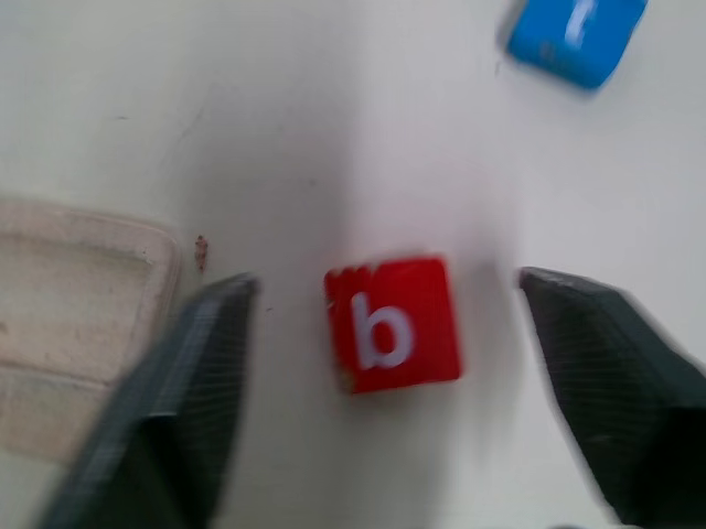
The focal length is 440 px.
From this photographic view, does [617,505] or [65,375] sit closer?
[617,505]

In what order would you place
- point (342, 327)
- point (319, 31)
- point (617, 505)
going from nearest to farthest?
point (617, 505) → point (342, 327) → point (319, 31)

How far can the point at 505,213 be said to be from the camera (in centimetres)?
12.7

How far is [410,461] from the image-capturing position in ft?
0.37

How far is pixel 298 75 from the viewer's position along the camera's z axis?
0.14 meters

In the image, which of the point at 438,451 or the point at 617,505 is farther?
the point at 438,451

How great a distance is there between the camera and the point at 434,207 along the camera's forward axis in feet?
0.42

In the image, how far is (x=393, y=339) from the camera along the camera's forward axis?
10.8 centimetres

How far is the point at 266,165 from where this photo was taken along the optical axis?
132mm

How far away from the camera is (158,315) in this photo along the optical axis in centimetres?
11.8

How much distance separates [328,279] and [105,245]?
0.06 metres

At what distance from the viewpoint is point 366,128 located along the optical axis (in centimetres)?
13.5

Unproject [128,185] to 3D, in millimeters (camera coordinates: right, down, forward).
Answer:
(-65, -23, 128)

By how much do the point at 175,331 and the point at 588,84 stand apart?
0.432 feet

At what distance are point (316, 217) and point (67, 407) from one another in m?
0.08

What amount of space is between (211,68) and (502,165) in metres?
0.10

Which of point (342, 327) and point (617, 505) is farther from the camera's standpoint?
point (342, 327)

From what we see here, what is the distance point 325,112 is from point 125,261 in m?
0.07

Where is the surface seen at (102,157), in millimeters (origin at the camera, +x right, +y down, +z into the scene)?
(-74, -32, 130)

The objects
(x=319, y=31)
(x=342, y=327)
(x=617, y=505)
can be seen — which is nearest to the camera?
(x=617, y=505)

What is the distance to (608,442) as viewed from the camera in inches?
2.74

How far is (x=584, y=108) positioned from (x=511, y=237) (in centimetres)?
4.7

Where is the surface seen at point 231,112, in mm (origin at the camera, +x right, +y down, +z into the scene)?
(-37, -47, 136)
